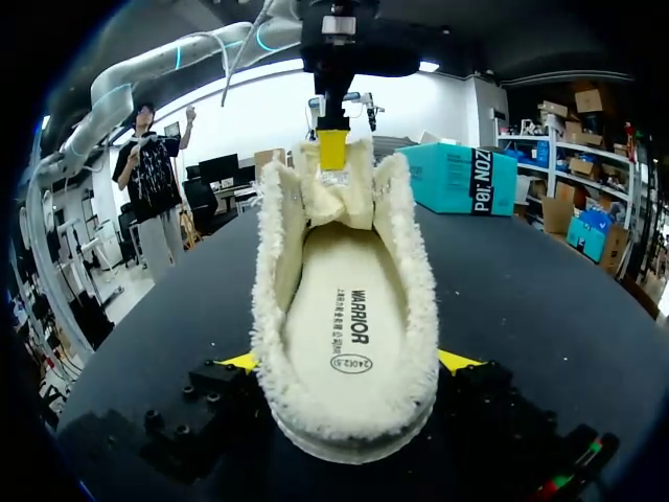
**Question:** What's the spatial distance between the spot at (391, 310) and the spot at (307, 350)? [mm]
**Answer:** I'd say 49 millimeters.

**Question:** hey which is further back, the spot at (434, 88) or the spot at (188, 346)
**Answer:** The spot at (434, 88) is further.

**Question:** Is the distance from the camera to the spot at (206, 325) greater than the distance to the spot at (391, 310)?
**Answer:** Yes

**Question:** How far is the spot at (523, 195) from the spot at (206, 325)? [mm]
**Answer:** About 2245 millimeters, straight-line.

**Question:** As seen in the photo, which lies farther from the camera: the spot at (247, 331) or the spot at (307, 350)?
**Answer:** Probably the spot at (247, 331).

